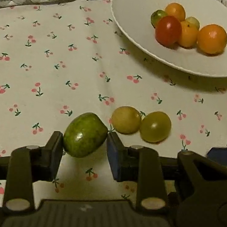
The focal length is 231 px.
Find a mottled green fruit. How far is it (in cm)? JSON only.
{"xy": [83, 134], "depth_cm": 14.3}
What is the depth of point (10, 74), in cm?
25.9
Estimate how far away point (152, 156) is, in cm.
9.5
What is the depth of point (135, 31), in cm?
28.0
